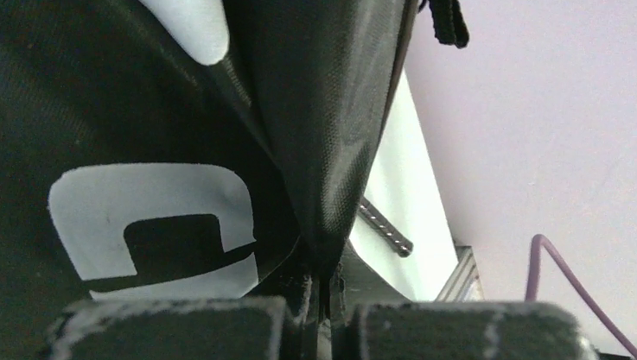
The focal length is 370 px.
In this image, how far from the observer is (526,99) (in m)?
0.692

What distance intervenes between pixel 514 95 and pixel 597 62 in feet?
0.450

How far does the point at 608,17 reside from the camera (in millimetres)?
587

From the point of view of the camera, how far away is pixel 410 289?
615 millimetres

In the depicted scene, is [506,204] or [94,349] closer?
[94,349]

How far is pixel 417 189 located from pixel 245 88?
65.3cm

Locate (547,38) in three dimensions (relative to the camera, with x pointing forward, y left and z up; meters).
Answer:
(0.644, -0.407, 0.252)

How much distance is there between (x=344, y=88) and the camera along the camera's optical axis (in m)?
0.064

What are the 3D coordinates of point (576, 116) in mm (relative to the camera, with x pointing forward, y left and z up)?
(655, -469, 115)

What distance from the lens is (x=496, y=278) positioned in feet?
2.766

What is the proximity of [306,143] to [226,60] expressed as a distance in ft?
0.080

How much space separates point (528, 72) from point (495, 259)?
413mm

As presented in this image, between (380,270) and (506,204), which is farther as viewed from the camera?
(506,204)

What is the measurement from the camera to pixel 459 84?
0.756 m

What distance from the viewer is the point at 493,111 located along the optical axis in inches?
28.91

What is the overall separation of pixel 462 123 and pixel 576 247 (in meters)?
0.338

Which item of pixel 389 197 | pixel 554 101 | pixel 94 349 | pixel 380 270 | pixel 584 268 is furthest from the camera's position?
pixel 584 268

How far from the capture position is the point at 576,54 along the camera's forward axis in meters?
0.626

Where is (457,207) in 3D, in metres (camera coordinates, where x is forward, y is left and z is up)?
(0.842, -0.321, -0.064)

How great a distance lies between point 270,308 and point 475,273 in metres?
0.925

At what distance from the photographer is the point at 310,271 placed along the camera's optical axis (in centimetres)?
9.5

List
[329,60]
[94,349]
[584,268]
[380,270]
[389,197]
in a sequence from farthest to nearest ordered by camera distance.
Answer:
[584,268], [389,197], [380,270], [329,60], [94,349]

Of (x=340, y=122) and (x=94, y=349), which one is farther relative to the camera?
(x=340, y=122)
